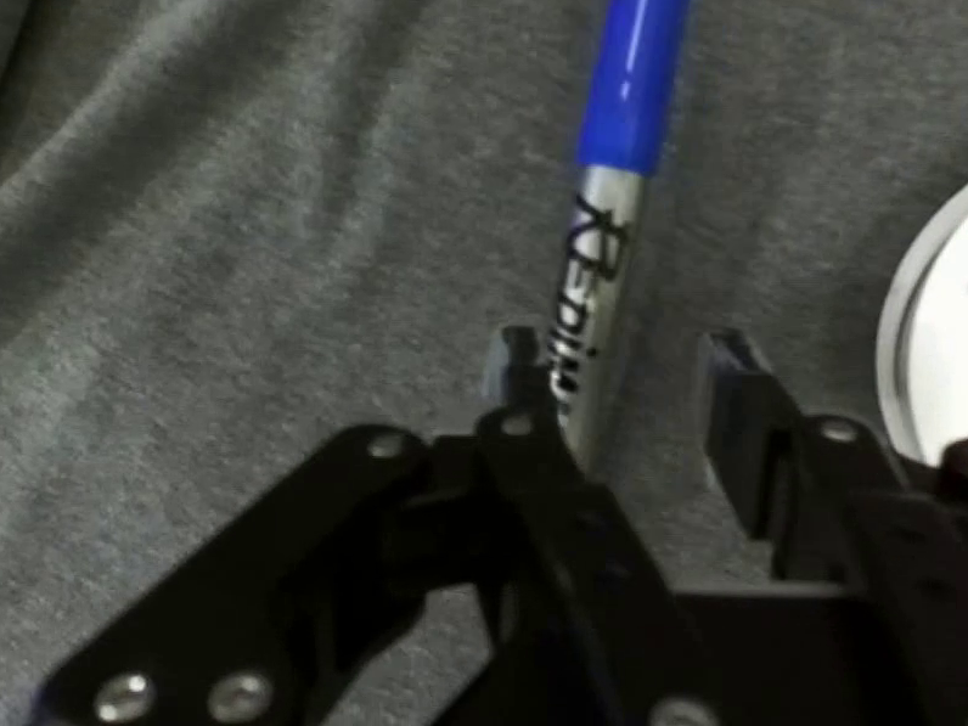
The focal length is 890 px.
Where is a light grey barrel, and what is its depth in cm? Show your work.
Location: (601, 259)
Endpoints: (553, 311), (617, 321)
Size in the image = sqrt((617 - 553)^2 + (321 - 311)^2) = 65 px
Actual size: about 1.4 cm
Depth = focal length * actual size / size in the image = 890 * 1.4 / 65 = 19.2 cm
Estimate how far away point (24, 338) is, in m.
0.244
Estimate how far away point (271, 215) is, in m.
0.231
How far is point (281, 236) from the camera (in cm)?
23.0
